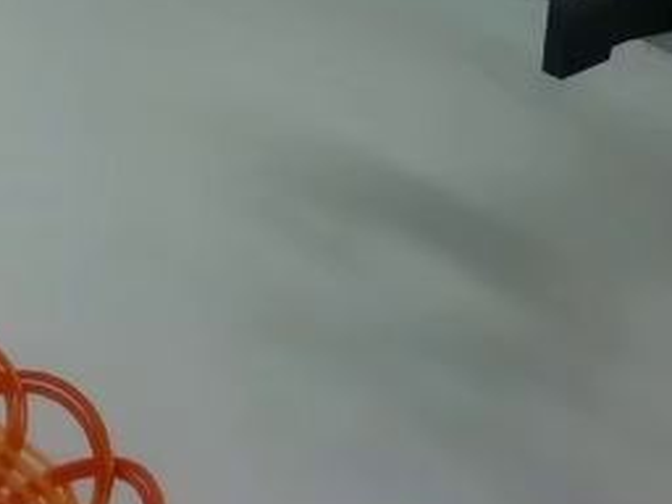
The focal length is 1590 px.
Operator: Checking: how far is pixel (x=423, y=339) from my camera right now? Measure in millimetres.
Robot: around 475 millimetres
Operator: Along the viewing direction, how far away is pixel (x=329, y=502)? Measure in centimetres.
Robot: around 39.1 centimetres
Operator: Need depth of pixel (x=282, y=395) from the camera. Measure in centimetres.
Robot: around 42.4 centimetres
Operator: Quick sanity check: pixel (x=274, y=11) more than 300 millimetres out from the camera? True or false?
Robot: true
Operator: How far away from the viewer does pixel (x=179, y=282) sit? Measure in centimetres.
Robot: around 45.3 centimetres
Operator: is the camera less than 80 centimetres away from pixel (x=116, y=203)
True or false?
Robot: true
